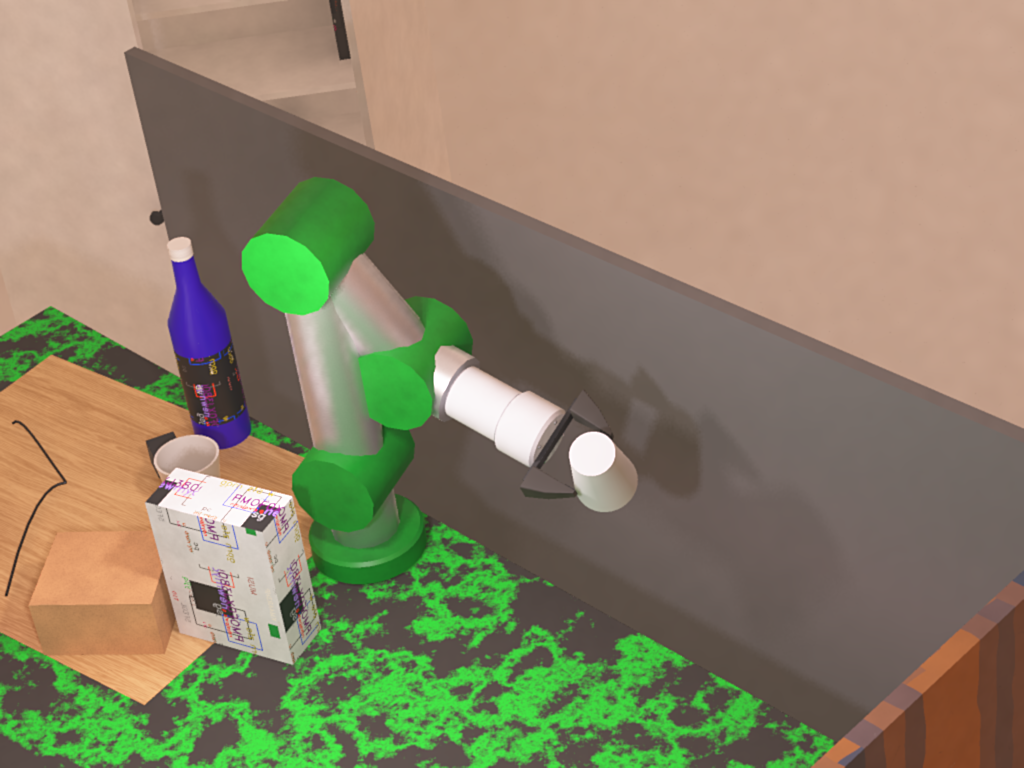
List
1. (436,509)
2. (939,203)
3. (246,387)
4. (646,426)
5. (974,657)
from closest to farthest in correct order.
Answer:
(974,657) → (646,426) → (436,509) → (246,387) → (939,203)

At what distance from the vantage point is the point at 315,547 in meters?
2.90

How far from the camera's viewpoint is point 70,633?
2820 mm

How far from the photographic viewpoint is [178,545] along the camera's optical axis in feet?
9.02

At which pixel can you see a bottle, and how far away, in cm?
(205, 354), 304.1 cm

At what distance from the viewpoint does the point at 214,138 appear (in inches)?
131.60

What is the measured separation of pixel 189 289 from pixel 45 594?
1.447ft

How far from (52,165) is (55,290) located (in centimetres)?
29.5

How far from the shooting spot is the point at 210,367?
3054 millimetres

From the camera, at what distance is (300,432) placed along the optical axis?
11.832 feet

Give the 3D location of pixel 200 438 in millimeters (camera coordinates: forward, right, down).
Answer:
(3016, -395, 69)

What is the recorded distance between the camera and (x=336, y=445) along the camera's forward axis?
2791 mm

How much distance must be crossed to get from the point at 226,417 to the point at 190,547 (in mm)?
392

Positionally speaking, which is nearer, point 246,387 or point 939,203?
point 246,387

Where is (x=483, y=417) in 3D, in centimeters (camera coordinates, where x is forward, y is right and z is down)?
(272.1, -3.3, 3.8)

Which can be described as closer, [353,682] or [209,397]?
[353,682]

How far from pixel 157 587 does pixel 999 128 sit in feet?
9.28

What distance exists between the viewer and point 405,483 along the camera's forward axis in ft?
11.34
